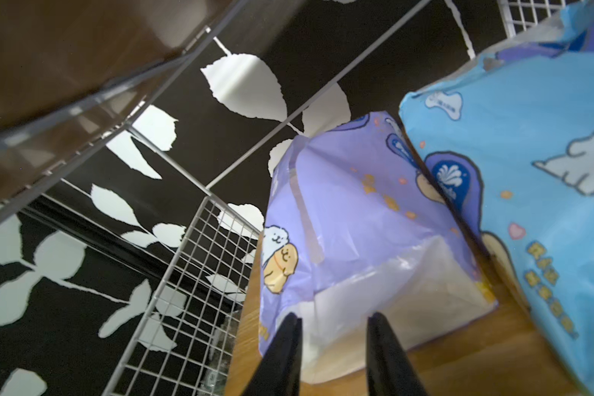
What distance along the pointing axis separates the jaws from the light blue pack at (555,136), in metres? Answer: That'd be 0.015 metres.
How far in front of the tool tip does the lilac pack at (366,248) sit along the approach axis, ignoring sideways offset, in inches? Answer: 0.7 inches or so.
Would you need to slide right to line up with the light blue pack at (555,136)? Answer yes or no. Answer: Yes
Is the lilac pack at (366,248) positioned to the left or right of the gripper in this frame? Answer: Right, that's it.
